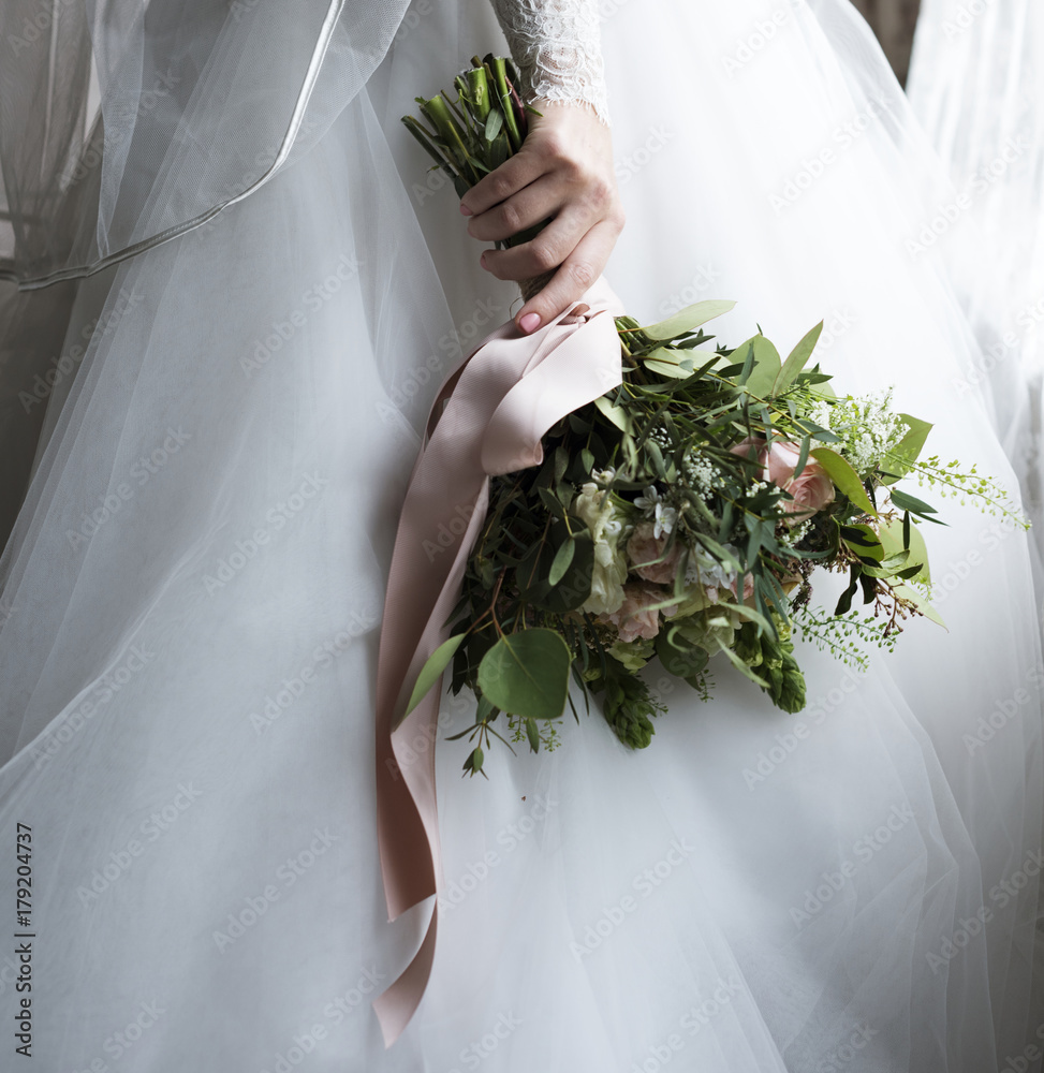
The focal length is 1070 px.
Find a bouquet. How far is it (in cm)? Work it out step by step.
Location: (677, 512)
Edges: (420, 99), (800, 705)
Size in the image = sqrt((800 - 420)^2 + (705 - 99)^2) = 715 px
Real size: about 48.9 cm
Distance from the camera = focal length * real size / size in the image = 1070 * 48.9 / 715 = 73.2 cm
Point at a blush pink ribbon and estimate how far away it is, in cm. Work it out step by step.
Location: (438, 568)
Edges: (384, 1040), (599, 283)
Size in the image = sqrt((599 - 384)^2 + (1040 - 283)^2) = 787 px
Real size: about 54.1 cm
Distance from the camera = focal length * real size / size in the image = 1070 * 54.1 / 787 = 73.6 cm
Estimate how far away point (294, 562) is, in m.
0.745
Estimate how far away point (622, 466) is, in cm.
70.9
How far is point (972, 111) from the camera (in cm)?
110.4
